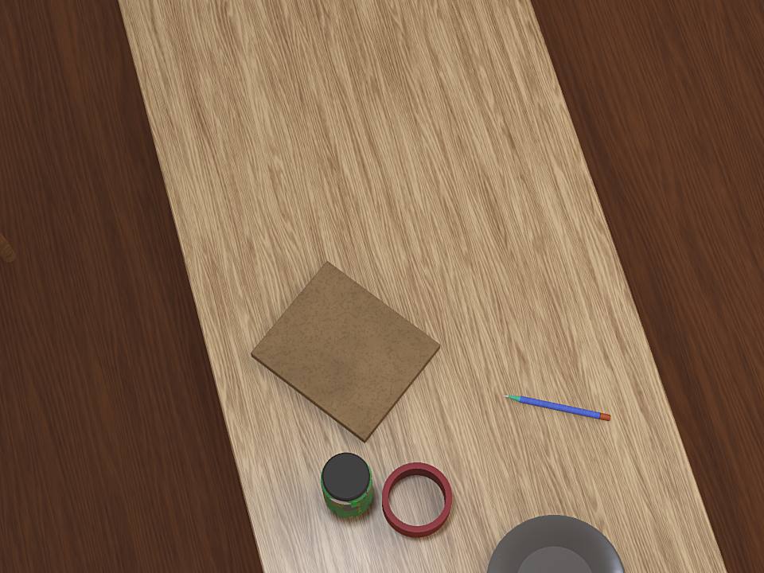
A straight line from the box at <345, 351> to the jar at <347, 485> would be 23 centimeters long.
By my estimate, point <298, 392> is 211 centimeters from the camera.
The depth of the pen at <561, 407> is 209 centimeters.
Straight-line distance, the pen at <561, 407> to point <572, 354>: 8 centimeters.
In this image, the depth of the box at <345, 351> is roughly 211 centimeters.
